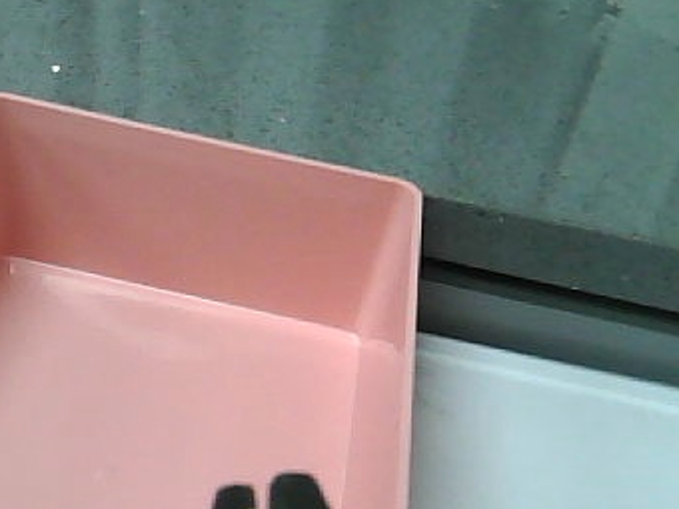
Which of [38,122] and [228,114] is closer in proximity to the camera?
[38,122]

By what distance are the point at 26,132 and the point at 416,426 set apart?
25.8 cm

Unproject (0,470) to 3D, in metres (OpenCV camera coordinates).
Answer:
(-0.151, 0.096, 0.427)

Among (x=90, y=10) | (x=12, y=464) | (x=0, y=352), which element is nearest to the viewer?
(x=12, y=464)

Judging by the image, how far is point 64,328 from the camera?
51.6cm

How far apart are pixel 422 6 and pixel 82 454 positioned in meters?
0.494

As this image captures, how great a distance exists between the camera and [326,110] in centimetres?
60.1

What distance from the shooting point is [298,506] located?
0.339ft

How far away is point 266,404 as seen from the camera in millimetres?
503

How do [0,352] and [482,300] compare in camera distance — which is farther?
[482,300]

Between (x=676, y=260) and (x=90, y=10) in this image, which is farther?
(x=90, y=10)

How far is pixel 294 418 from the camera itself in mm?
499

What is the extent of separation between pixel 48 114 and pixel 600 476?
0.343 metres

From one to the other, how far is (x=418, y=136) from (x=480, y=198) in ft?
0.231

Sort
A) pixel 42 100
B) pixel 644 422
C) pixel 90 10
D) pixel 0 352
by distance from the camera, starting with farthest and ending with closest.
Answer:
pixel 90 10 > pixel 644 422 > pixel 42 100 > pixel 0 352

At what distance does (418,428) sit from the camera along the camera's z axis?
0.521m

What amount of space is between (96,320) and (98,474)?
113mm

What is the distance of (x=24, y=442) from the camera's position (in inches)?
17.46

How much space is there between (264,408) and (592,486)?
17.2 cm

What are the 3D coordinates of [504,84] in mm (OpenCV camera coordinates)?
(113, -117, 696)

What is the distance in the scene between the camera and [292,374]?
52.7 cm

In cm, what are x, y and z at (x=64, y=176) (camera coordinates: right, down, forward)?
(-14.9, -4.2, 52.5)

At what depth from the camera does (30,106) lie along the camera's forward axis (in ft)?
1.657
